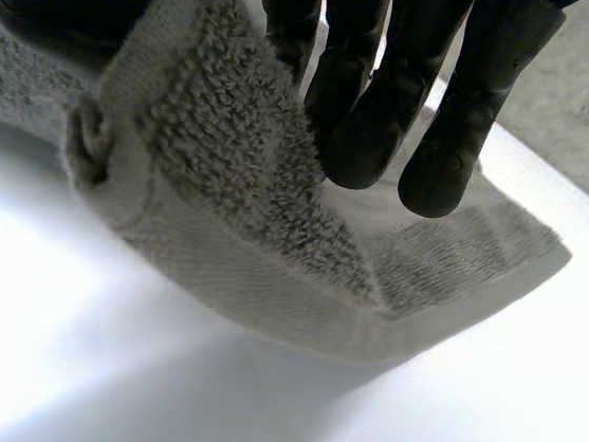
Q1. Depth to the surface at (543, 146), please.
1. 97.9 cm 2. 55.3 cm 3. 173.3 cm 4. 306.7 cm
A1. 2.

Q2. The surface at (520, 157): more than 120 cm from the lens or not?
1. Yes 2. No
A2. 2.

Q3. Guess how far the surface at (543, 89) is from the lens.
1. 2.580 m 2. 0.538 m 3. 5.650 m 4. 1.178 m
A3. 2.

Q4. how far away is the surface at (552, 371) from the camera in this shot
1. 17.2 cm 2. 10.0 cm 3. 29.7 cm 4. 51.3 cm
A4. 3.

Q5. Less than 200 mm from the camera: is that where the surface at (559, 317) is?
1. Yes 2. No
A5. 2.

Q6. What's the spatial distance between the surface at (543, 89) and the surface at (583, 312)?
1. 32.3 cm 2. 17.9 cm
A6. 1.

